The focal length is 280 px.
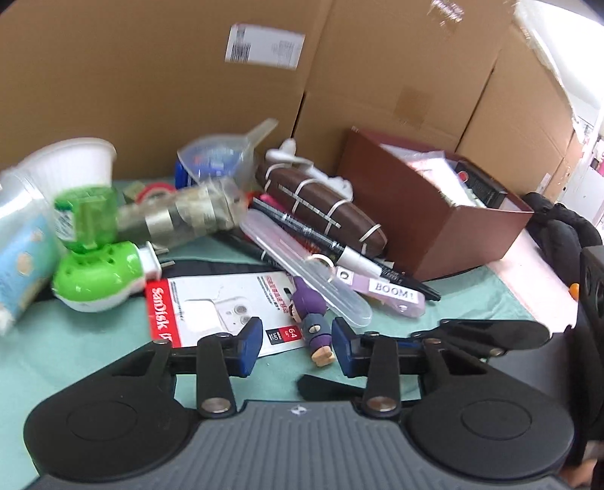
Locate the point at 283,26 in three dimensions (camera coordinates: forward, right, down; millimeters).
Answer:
(220, -15, -240)

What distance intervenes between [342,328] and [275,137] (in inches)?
10.49

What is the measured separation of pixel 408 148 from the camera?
1.294 feet

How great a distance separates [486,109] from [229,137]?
1.569ft

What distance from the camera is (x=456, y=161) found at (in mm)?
447

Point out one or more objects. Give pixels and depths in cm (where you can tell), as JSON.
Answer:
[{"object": "cardboard wall", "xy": [151, 75], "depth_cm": 20.9}, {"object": "dark red box", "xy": [434, 226], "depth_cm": 24.1}, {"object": "clear plastic case", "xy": [302, 264]}, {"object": "small purple doll", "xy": [313, 324], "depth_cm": 18.3}, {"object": "white memory card package", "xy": [211, 305], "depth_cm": 19.2}, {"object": "black marker", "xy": [321, 238], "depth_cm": 25.4}]

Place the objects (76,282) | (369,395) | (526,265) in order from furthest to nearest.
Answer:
(526,265), (76,282), (369,395)

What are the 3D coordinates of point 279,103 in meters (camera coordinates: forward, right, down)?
(0.286, -0.021, -0.174)

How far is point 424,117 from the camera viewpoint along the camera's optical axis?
371 mm

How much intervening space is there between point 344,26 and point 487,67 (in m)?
0.306

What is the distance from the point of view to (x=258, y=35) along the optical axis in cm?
22.0

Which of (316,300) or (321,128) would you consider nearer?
(316,300)

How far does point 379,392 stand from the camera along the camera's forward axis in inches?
2.54

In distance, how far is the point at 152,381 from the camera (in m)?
0.066

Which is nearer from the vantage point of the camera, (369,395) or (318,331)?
(369,395)

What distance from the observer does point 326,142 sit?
34.7cm

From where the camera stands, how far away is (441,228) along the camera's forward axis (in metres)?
0.234

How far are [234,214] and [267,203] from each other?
0.137 ft
